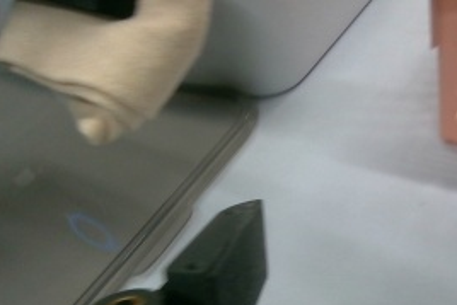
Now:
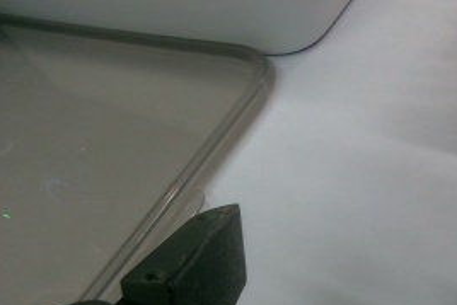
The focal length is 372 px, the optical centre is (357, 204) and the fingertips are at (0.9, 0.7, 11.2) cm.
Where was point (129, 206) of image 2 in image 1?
[130, 219]
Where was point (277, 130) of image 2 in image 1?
[255, 158]
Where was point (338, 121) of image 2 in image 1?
[306, 151]
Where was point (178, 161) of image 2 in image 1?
[173, 182]
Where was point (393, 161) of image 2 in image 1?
[348, 182]
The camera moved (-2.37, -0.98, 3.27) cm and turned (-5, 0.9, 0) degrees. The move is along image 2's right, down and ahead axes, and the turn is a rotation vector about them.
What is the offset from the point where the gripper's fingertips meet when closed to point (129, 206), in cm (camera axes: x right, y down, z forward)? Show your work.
Match in image 1: (130, 219)
Lens distortion: small
Without the rotation = (130, 219) rotated by (5, -0.9, 0) degrees = (122, 187)
Shift in y = 187 − 206 = -19 px
Pixels from centre = 187 − 204 = -17 px
Depth = (focal length × move down − pixels from centre × move ahead) / shift = (372 × (-0.98) − (-17) × 3.27) / (-19) = (-364.56 − (-55.59)) / (-19) = -308.97 / (-19) = 16.3 cm
Right of the camera = (x − centre x) × depth / focal length = (129 − 357) × 16.3 / 372 = -10.0 cm
Down from the camera = (y − centre y) × depth / focal length = (206 − 204) × 16.3 / 372 = 0.1 cm
From the fingertips = (right, down, depth) − fingertips = (-10.0, 0.1, 16.3) − (0.9, 0.7, 11.2) = (-10.9, -0.6, 5.1) cm
Between the fingers? no
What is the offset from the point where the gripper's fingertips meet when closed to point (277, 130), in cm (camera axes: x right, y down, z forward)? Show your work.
Match in image 1: (255, 158)
Lens distortion: small
Without the rotation = (255, 158) rotated by (5, -0.9, 0) degrees = (247, 124)
Shift in x = 247 − 277 = -30 px
Pixels from centre = 247 − 357 = -110 px
Depth = (focal length × move right − pixels from centre × move ahead) / shift = (372 × (-2.37) − (-110) × 3.27) / (-30) = (-881.64 − (-359.7)) / (-30) = -521.94 / (-30) = 17.4 cm
Right of the camera = (x − centre x) × depth / focal length = (277 − 357) × 17.4 / 372 = -3.7 cm
Down from the camera = (y − centre y) × depth / focal length = (130 − 204) × 17.4 / 372 = -3.5 cm
From the fingertips = (right, down, depth) − fingertips = (-3.7, -3.5, 17.4) − (0.9, 0.7, 11.2) = (-4.6, -4.2, 6.2) cm
Between the fingers? no
